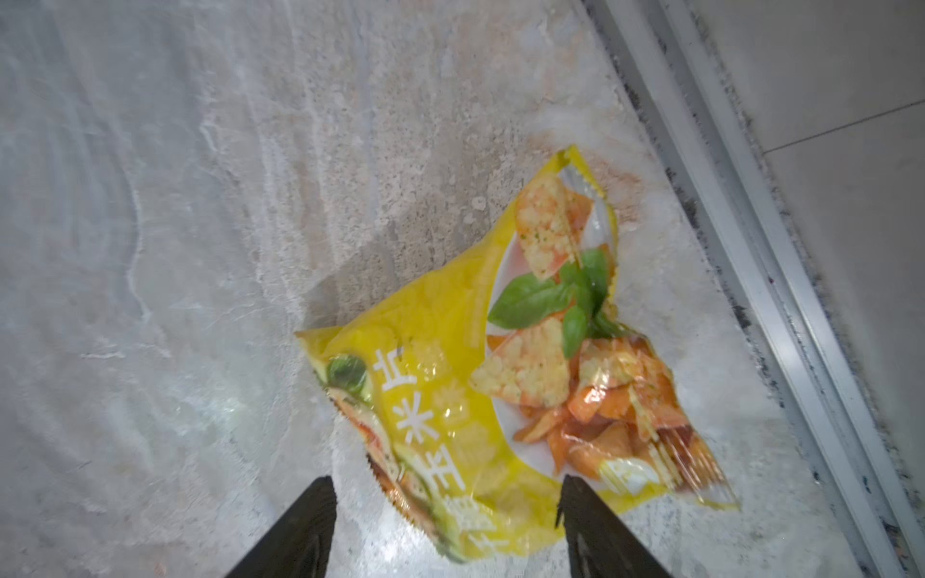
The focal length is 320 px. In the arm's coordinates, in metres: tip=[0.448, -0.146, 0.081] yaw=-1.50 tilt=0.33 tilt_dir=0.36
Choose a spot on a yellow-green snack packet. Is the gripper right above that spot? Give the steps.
Yellow-green snack packet: at (451, 400)
Where the gripper would land: (446, 461)
Offset right in the picture ≈ 0.001 m
Offset up in the picture ≈ 0.021 m
Picture right, in the arm's axes = (cos(yaw), sin(yaw)) = (cos(-1.50), sin(-1.50)) = (0.071, -0.997)
Picture up, in the arm's axes = (-sin(yaw), cos(yaw)) = (0.997, 0.071)
Move = offset right × picture right + offset up × picture up = 0.001 × (0.071, -0.997) + 0.021 × (0.997, 0.071) = (0.021, 0.000) m
New position = tip + move = (0.448, -0.146) + (0.021, 0.000) = (0.469, -0.146) m
Distance to move = √(0.021² + 0.000²) = 0.021 m
Lined up (within 0.02 m)? 0.021 ≥ 0.02, so no
